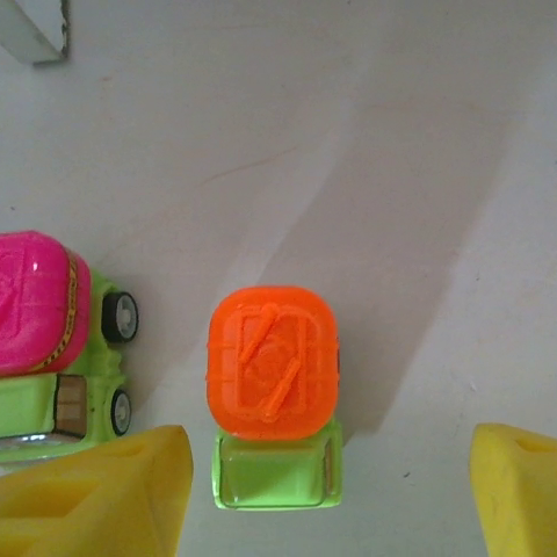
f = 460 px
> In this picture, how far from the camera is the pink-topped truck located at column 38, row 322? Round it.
That's 9 cm.
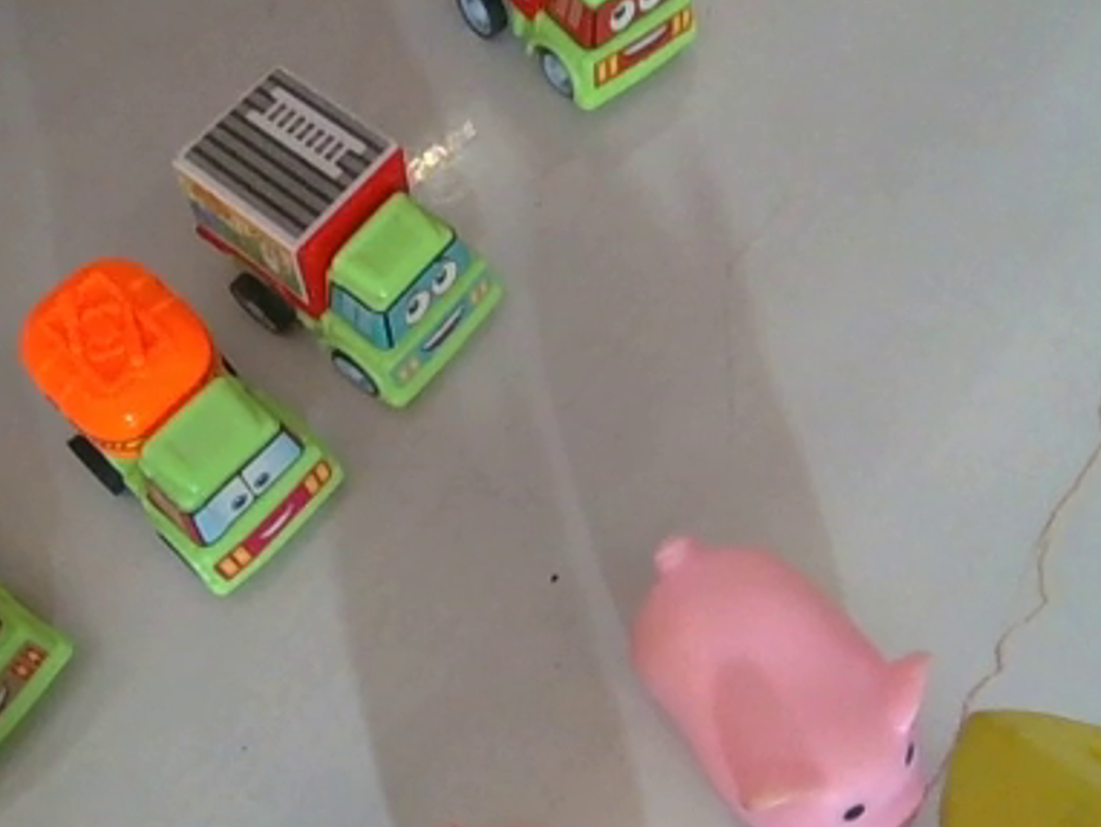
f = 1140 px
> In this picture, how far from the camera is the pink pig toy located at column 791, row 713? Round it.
That's 15 cm.
